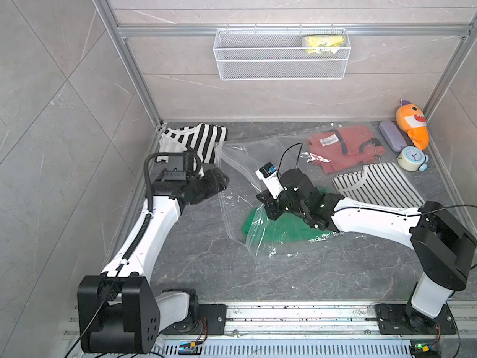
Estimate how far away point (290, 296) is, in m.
0.789
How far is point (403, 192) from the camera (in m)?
0.995
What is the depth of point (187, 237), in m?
0.900
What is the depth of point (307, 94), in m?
1.166
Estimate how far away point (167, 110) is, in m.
1.239
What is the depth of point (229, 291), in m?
0.799
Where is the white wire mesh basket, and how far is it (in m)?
(304, 52), 0.908 m
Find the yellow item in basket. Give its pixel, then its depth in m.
(315, 43), 0.856 m
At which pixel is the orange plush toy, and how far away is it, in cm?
(411, 119), 112.9 cm
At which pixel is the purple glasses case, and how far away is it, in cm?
(390, 131), 115.7 cm
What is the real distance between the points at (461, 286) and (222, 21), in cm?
93.3
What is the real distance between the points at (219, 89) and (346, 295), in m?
0.865
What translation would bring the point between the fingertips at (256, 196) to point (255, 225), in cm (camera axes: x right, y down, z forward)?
-0.4, 8.4, -0.3
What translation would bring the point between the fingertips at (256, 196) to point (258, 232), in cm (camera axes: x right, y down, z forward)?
0.8, 10.1, -1.7
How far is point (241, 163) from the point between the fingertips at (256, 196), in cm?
12.2
